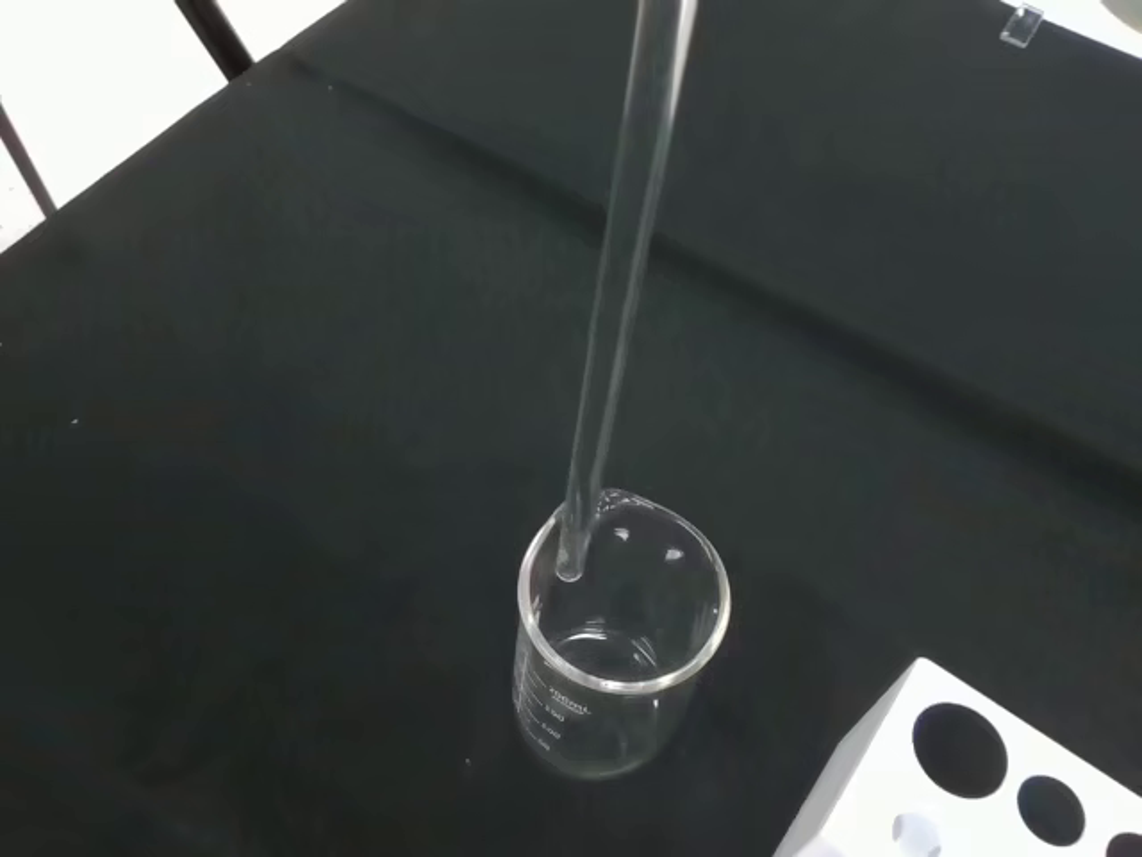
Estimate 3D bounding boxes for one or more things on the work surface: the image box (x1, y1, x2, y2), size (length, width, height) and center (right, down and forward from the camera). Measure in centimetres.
clear glass beaker: [514, 489, 730, 778], [6.9, 6.7, 9.9], [1.2, 8.0, 38.8] cm

